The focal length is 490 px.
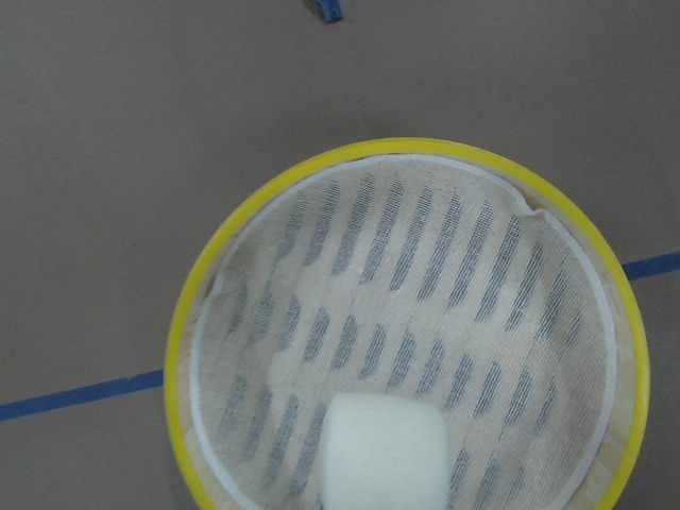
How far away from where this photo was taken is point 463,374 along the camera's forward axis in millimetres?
252

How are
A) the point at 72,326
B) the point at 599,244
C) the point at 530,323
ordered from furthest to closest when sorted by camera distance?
the point at 72,326, the point at 530,323, the point at 599,244

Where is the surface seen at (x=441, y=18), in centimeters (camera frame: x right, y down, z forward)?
(5.5, -12.9, 26.7)

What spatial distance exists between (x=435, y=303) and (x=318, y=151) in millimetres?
105

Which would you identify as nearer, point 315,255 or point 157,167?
point 315,255

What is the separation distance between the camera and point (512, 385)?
0.819ft

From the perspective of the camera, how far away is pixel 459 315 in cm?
25.1

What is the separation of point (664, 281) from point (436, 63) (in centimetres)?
17.0

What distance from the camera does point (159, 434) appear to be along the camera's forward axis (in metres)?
0.291

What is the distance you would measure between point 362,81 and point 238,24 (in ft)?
0.251

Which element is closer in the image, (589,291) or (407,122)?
(589,291)

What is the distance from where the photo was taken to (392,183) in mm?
241

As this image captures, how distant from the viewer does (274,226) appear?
24.6 centimetres

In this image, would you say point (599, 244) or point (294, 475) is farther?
point (294, 475)

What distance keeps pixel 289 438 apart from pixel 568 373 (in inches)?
5.69

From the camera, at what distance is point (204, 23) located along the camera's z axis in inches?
10.87

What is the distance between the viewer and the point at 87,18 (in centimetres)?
28.1

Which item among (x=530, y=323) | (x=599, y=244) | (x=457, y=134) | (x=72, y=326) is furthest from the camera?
(x=72, y=326)

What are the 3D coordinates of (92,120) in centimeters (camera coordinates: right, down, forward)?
(-14.2, -7.9, 28.4)

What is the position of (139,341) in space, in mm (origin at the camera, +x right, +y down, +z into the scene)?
(-117, 49, 289)

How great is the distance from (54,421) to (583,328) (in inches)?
11.87

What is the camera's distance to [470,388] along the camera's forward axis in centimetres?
25.2

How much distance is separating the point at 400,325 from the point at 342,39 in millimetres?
158
